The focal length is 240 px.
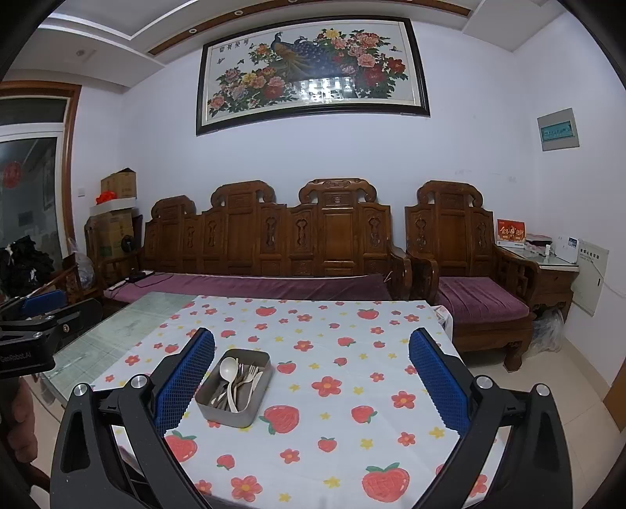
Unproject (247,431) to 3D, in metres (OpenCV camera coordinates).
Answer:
(-0.127, 0.332, 0.381)

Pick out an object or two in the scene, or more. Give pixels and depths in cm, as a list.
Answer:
- tin [234, 388]: 47.4 cm

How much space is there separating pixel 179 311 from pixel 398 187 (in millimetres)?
1483

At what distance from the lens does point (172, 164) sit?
173.8 centimetres

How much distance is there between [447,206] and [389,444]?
1.531 m

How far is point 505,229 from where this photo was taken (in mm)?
1333

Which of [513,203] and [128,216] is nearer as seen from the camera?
[513,203]

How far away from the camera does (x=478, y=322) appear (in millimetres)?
906

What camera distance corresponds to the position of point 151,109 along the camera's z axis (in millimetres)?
1628

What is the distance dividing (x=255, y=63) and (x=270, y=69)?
0.525ft

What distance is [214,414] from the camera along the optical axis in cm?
38.6

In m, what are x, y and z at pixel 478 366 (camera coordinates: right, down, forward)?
(0.980, 0.603, 1.072)

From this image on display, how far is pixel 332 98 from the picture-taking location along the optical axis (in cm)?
140.6

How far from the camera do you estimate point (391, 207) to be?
1546mm

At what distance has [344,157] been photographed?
152.3 cm

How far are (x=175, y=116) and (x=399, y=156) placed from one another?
6.312 ft

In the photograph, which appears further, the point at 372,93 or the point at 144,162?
the point at 144,162

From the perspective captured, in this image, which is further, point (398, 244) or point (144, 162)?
point (144, 162)
